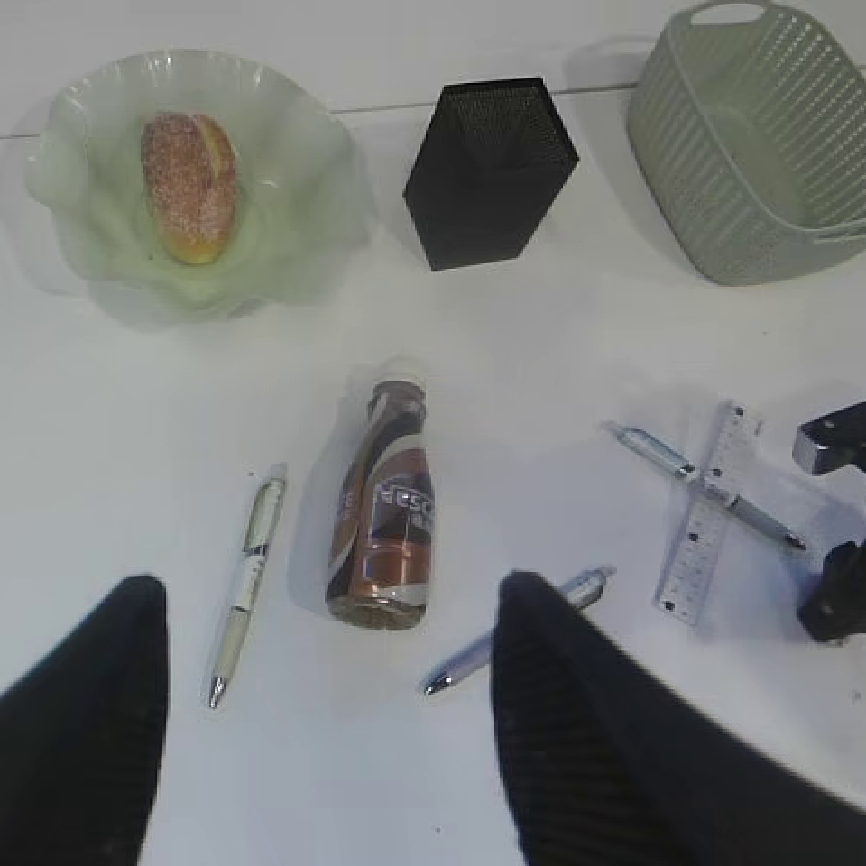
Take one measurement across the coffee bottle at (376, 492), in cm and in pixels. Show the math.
Real size ≈ 5.2 cm
Edge pixels: (342, 489), (431, 499)
Size in the image = √((431 − 342)² + (499 − 489)²) = 90 px
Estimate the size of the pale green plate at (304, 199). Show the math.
Real size ≈ 22.1 cm
Edge pixels: (44, 133), (368, 230)
Size in the image = √((368 − 44)² + (230 − 133)²) = 338 px
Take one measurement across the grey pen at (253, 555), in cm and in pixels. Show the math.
Real size ≈ 14.9 cm
Edge pixels: (211, 708), (278, 465)
Size in the image = √((278 − 211)² + (708 − 465)²) = 252 px
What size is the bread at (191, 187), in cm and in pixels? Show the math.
Real size ≈ 9.7 cm
Edge pixels: (182, 115), (201, 263)
Size in the image = √((201 − 182)² + (263 − 115)²) = 149 px
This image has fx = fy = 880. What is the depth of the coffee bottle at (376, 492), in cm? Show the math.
Distance = focal length × real size ÷ size in the image = 880 × 5.2 ÷ 90 = 50.8 cm
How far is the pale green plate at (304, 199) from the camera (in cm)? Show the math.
Distance = focal length × real size ÷ size in the image = 880 × 22.1 ÷ 338 = 57.5 cm
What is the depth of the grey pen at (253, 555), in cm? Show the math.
Distance = focal length × real size ÷ size in the image = 880 × 14.9 ÷ 252 = 52.0 cm
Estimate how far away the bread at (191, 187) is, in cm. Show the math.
Distance = focal length × real size ÷ size in the image = 880 × 9.7 ÷ 149 = 57.3 cm
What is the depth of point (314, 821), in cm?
47.4
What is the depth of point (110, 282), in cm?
59.4
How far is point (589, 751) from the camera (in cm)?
8.4
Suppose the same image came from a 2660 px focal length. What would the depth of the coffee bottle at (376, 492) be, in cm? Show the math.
Distance = focal length × real size ÷ size in the image = 2660 × 5.2 ÷ 90 = 153.7 cm
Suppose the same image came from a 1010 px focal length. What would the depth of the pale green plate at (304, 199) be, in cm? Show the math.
Distance = focal length × real size ÷ size in the image = 1010 × 22.1 ÷ 338 = 66.0 cm
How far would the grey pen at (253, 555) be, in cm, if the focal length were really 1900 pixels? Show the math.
Distance = focal length × real size ÷ size in the image = 1900 × 14.9 ÷ 252 = 112.3 cm
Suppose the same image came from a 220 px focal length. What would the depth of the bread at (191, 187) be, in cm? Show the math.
Distance = focal length × real size ÷ size in the image = 220 × 9.7 ÷ 149 = 14.3 cm
